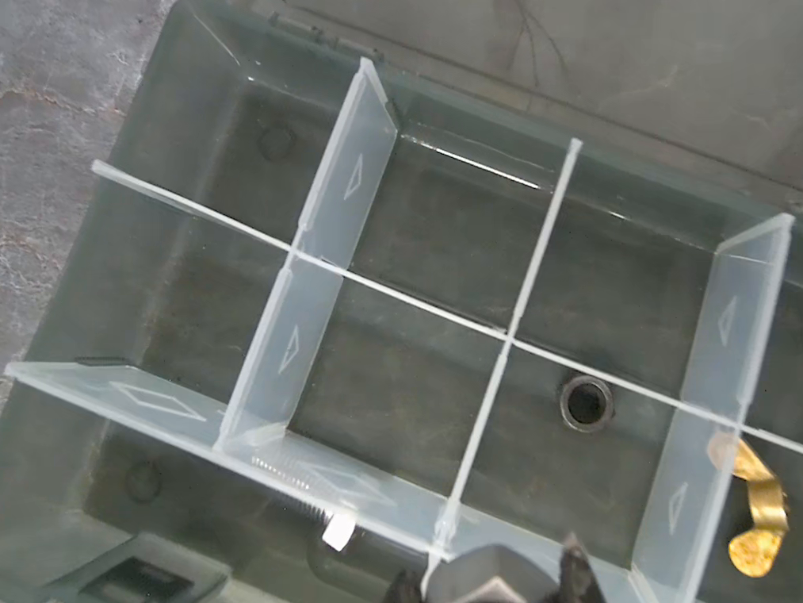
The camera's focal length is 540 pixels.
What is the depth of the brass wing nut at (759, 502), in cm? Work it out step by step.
Real span: about 4.1 cm
Endpoints: (756, 577), (761, 461)
Span in the image = sqrt((761 - 756)^2 + (577 - 461)^2) = 116 px
Depth = focal length * real span / span in the image = 540 * 4.1 / 116 = 19.1 cm
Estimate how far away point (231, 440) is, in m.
0.170
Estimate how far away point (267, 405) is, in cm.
18.5
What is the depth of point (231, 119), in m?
0.234
